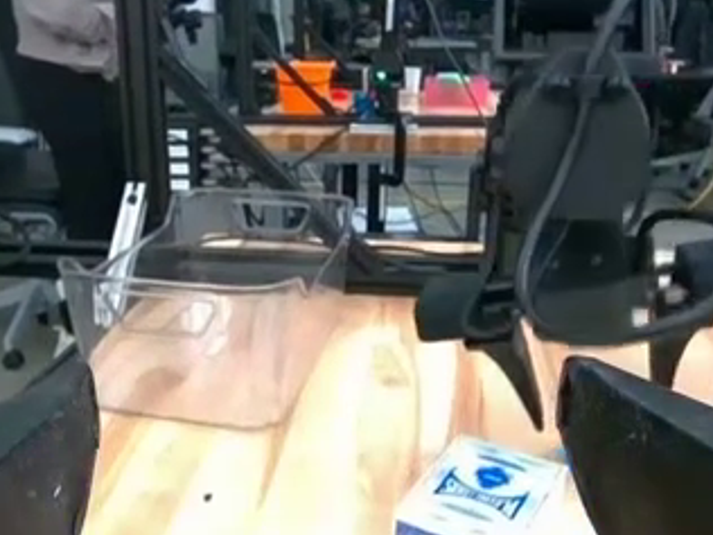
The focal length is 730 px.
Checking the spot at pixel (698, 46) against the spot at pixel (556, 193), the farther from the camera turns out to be the spot at pixel (698, 46).
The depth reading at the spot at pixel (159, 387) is 18.9 in.
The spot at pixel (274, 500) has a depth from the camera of 16.4 in.
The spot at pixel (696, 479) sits 3.2 in from the camera.
